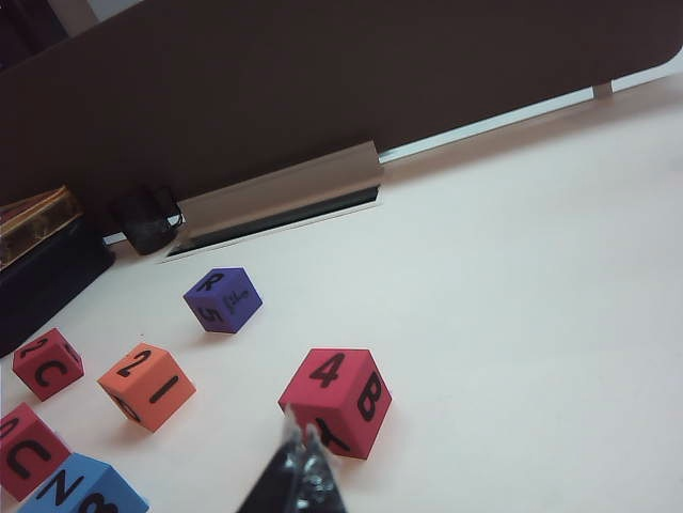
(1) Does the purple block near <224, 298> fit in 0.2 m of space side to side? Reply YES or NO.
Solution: YES
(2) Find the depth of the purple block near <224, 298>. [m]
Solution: 0.506 m
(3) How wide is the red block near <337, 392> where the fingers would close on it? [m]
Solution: 0.067 m
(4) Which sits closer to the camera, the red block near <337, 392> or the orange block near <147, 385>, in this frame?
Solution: the red block
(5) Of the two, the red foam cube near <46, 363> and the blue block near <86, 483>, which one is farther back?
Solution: the red foam cube
